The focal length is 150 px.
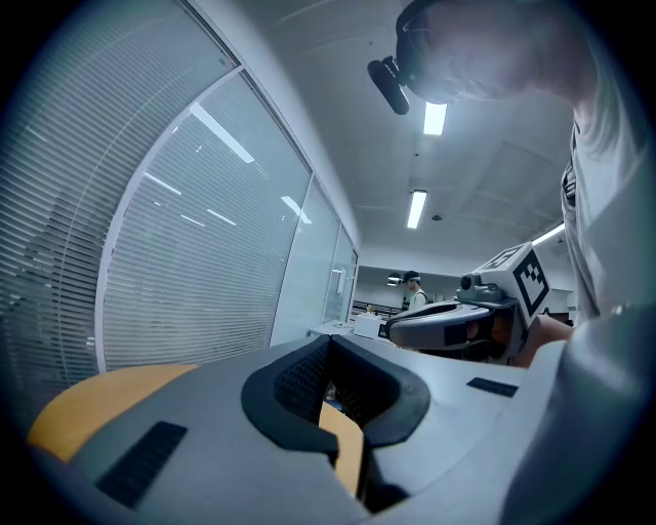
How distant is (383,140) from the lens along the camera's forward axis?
83.94 inches

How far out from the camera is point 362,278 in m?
5.050

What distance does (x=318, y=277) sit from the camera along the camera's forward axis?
1.999m

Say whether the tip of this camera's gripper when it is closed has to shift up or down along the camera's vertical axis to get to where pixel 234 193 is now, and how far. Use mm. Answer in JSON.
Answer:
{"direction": "up", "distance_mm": 464}

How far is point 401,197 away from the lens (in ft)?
10.862

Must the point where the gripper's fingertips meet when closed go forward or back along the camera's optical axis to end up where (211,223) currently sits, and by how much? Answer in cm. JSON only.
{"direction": "forward", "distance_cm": 58.8}

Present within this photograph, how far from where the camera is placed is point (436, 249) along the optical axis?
3.989 meters

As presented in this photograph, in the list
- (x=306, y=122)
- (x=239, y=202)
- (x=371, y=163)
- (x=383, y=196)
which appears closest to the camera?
(x=239, y=202)

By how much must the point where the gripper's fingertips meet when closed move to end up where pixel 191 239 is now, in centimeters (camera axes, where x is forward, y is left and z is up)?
(49.4, 67.3, 16.4)

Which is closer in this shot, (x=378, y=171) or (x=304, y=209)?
(x=304, y=209)

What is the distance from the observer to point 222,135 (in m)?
0.621

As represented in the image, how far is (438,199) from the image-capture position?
3.189m

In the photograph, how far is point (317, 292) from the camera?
6.555 ft

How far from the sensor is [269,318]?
3.870 ft

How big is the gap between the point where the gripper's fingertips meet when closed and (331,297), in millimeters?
2507

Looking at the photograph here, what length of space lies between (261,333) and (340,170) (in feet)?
8.510

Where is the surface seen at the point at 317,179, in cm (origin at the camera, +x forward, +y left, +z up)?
(169.4, 13.0, 97.1)

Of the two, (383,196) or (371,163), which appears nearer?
(371,163)

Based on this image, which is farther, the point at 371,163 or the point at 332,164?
the point at 371,163

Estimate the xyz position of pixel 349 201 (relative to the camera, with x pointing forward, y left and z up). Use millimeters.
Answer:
(2945, -412, 1211)

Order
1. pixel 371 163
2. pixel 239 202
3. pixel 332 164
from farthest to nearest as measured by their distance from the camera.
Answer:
pixel 371 163
pixel 332 164
pixel 239 202

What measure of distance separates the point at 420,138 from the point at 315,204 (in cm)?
223.6

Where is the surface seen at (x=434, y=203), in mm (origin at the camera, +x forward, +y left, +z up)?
(3350, -2686, 1494)

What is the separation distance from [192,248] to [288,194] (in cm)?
90.9

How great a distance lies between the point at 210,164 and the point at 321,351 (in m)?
0.985

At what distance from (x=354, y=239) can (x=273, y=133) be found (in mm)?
2830

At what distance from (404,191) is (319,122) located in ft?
7.896
